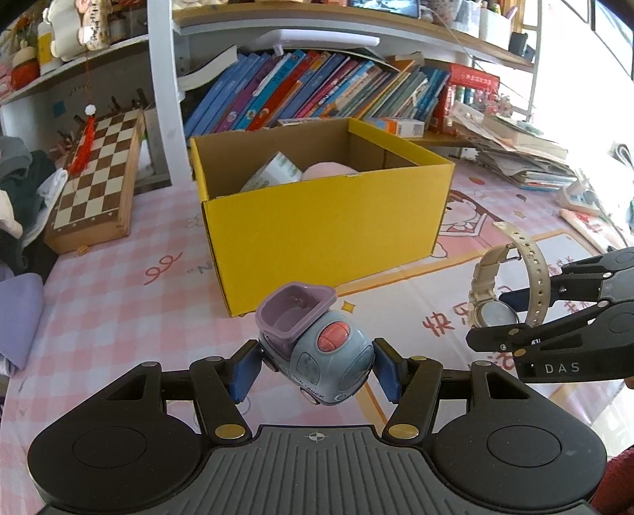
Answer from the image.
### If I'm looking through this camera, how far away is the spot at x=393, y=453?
5.2 centimetres

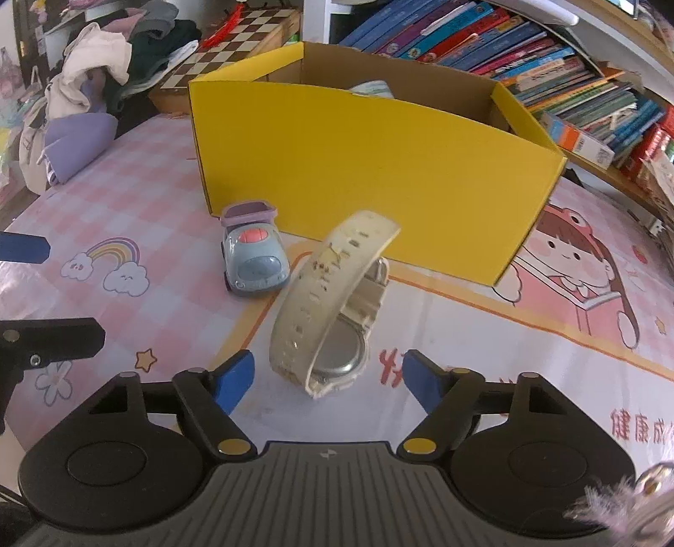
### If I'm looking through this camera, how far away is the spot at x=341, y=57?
30.5 centimetres

